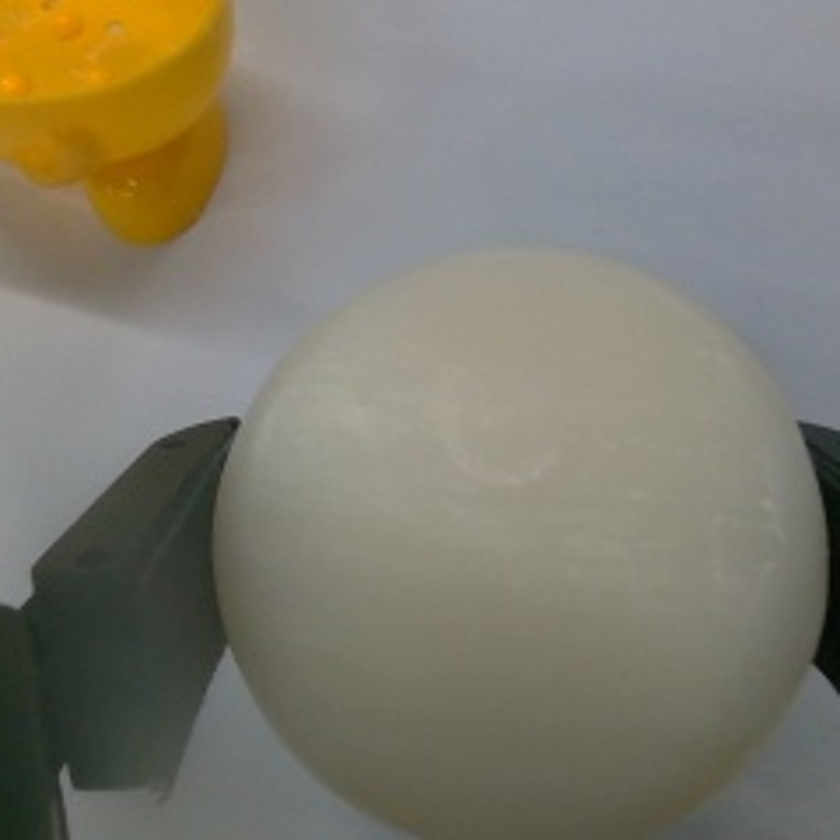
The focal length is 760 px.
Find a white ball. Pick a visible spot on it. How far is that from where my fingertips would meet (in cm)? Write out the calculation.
Where the fingertips would meet: pixel (496, 463), depth ≈ 11.2 cm
White ball: pixel (523, 551), depth ≈ 7.1 cm
Ahead = object depth − fingertip depth = 7.1 − 11.2 = -4.1 cm
Right of the fingertips ≈ -0.1 cm
Down from the fingertips ≈ 0.6 cm
Distance = √(ahead² + right² + down²) = √((-4.1)² + (-0.1)² + 0.6²) = 4.1 cm
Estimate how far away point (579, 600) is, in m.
0.070
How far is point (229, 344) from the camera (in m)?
0.178
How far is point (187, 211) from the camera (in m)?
0.187
